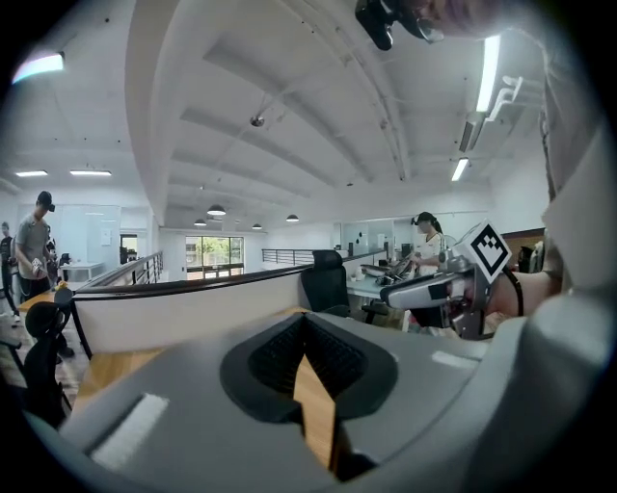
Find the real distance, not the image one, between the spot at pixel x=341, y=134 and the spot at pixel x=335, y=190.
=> My estimate is 317 cm.
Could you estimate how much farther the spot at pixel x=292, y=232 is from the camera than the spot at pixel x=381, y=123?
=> The gap is 469 cm.
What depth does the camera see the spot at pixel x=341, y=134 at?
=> Roughly 286 cm.
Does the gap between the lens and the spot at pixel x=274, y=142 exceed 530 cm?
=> no
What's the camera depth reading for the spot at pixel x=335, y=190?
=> Looks like 599 cm.
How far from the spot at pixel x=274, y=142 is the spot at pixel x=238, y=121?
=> They're about 103 cm apart.
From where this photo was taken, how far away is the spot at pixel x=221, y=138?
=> About 268 cm.
